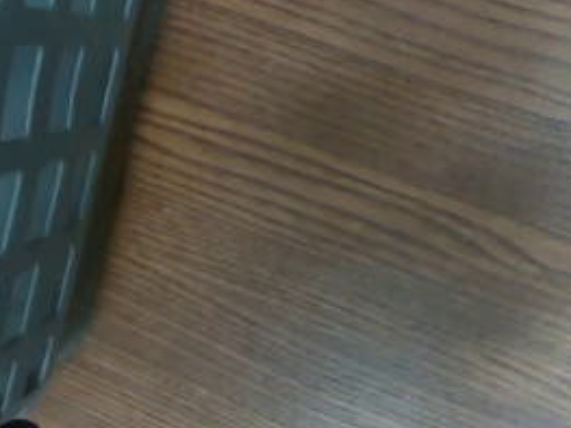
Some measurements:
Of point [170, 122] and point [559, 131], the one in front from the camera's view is point [559, 131].
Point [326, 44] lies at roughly 0.273 meters from the camera.
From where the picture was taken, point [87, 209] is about 0.270 meters away.
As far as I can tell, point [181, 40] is 0.293 meters from the camera.
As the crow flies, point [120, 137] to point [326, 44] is 0.090 meters.
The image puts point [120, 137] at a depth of 0.294 meters.
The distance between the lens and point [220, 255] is 0.303 meters.
